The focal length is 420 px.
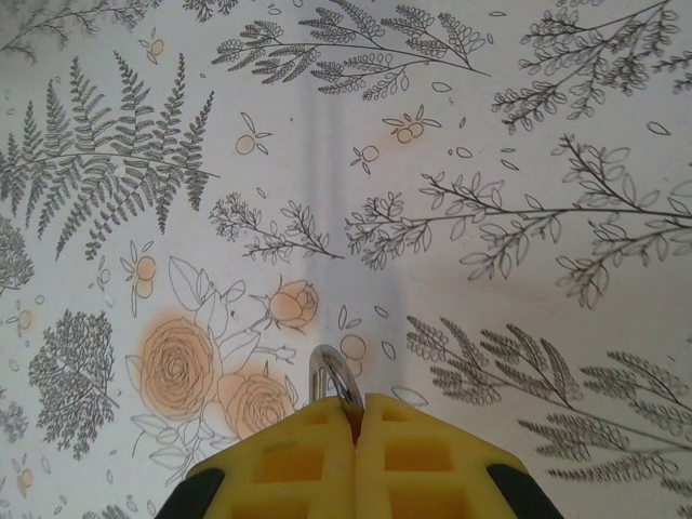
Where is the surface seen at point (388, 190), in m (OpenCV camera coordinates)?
(0.013, -0.022, 0.138)

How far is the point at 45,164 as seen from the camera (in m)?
0.211

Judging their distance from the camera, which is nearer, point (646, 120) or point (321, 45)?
point (646, 120)

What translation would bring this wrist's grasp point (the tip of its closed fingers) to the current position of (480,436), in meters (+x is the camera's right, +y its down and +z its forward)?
(0.036, 0.015, 0.026)

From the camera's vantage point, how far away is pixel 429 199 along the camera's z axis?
0.132m

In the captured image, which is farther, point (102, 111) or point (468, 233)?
point (102, 111)

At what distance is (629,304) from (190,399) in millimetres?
148

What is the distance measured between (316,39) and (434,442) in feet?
0.470

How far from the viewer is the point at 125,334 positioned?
0.176m

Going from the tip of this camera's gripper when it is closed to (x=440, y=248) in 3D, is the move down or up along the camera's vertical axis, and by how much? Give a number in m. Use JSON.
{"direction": "up", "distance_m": 0.039}

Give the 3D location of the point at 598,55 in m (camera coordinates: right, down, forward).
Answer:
(0.071, -0.058, 0.118)

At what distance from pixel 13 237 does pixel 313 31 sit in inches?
7.26

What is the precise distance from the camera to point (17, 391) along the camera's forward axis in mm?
199

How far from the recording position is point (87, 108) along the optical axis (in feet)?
0.666

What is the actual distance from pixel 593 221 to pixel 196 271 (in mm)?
137

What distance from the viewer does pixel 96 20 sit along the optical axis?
0.682 feet

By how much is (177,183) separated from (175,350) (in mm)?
68

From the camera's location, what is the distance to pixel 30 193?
0.213 m

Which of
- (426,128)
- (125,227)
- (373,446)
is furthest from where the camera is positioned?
(125,227)

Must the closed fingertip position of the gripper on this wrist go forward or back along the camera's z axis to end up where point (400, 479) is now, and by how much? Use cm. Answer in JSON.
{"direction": "back", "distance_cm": 3.2}

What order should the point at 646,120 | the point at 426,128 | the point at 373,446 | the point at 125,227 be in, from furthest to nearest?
the point at 125,227 → the point at 426,128 → the point at 646,120 → the point at 373,446

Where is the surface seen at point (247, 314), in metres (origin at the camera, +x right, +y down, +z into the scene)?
(-0.037, 0.020, 0.154)

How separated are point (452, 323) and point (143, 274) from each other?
0.421 ft

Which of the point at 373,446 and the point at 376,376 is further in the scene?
the point at 376,376

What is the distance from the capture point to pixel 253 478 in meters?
0.063

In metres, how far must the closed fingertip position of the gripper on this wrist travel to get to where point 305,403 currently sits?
0.052

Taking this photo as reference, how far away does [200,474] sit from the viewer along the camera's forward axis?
6.3 cm
